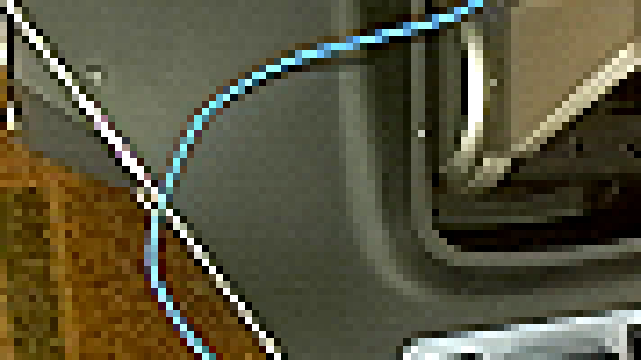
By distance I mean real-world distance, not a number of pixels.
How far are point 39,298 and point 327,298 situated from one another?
0.393m

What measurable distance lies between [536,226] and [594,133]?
0.178 metres

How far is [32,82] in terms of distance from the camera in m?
0.378

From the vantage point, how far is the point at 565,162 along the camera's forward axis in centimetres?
31.6

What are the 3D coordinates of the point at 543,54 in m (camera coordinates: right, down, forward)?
(0.100, -0.057, 0.285)

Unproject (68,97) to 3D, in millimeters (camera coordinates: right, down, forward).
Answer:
(-137, -46, 377)

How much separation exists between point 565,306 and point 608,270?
40mm

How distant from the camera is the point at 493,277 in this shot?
403mm

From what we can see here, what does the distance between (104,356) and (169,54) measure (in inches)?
16.32

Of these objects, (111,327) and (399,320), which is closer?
(399,320)

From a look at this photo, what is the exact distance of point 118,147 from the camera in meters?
0.370

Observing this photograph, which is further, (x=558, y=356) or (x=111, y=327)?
(x=111, y=327)

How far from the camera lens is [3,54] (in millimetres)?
372

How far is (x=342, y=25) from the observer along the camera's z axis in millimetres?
386

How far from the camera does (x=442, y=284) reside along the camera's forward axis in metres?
0.396

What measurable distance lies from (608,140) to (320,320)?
0.197 meters

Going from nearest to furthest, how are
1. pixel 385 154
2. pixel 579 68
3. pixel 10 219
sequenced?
pixel 579 68 → pixel 385 154 → pixel 10 219

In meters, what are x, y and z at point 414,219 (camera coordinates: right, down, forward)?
(0.054, 0.023, 0.373)

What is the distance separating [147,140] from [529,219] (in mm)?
262

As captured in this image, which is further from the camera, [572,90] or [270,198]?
[270,198]

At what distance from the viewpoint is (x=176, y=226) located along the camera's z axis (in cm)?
37.3

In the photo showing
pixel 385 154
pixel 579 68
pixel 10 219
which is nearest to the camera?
pixel 579 68

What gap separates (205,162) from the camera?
0.374m
